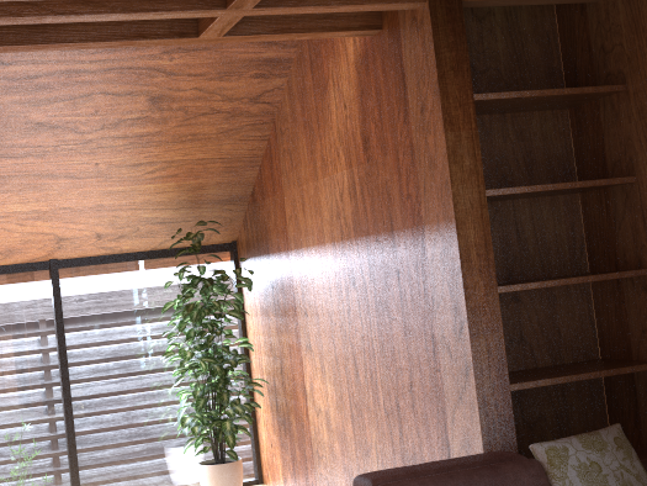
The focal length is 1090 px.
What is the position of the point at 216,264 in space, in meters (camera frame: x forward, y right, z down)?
(7.02, -0.69, 0.14)

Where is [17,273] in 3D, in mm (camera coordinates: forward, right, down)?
(6576, -1871, 186)

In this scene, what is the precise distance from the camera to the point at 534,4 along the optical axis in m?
4.58

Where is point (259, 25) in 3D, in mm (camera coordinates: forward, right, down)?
(4497, -266, -900)

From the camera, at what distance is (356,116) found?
16.5 ft

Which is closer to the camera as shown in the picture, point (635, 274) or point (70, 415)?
point (635, 274)

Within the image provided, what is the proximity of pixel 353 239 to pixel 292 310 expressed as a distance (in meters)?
1.04

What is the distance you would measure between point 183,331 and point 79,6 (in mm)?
3070

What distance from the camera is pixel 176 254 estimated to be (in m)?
6.46

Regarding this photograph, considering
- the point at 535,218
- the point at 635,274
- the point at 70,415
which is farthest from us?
the point at 70,415

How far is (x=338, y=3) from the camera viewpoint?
13.7 ft

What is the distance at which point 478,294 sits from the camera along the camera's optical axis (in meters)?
4.27

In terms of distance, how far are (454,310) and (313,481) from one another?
2122mm

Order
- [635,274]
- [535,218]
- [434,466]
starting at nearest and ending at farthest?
1. [434,466]
2. [635,274]
3. [535,218]

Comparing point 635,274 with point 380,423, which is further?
point 380,423

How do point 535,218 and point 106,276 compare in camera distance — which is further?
point 106,276

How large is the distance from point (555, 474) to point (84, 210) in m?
3.40

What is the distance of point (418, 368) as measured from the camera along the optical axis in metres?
4.70

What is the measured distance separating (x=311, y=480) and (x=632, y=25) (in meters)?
3.04

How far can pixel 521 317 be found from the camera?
4806mm

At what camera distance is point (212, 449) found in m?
6.48

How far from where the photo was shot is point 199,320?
6253 mm

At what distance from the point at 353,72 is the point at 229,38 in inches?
29.6
